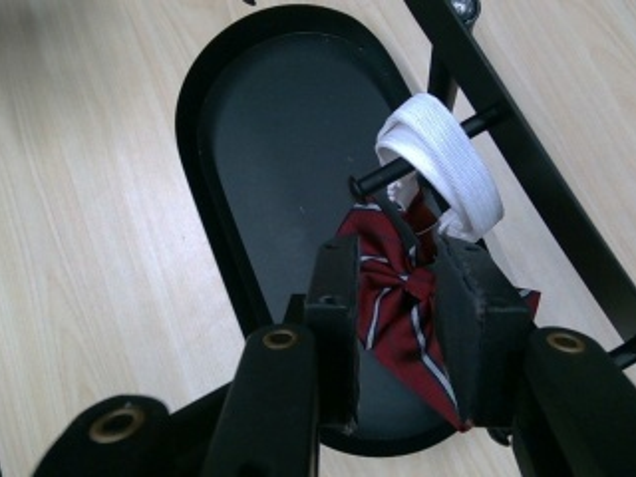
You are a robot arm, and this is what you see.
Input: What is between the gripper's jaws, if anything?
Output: The gripper's jaws are around a dark red bow tie with pale stripes.
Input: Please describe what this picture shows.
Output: A black gripper reaches toward a striped red bow tie beside a white fabric loop on a black peg, above a black oval tray on a pale wood-look surface.
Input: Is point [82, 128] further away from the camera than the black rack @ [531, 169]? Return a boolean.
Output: True
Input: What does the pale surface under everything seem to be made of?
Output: Light wood or wood-look laminate
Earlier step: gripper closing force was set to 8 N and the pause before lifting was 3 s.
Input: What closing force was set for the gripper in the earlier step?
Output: The gripper closing force was set to 8 N.
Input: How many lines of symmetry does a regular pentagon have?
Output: A regular pentagon has five lines of symmetry.
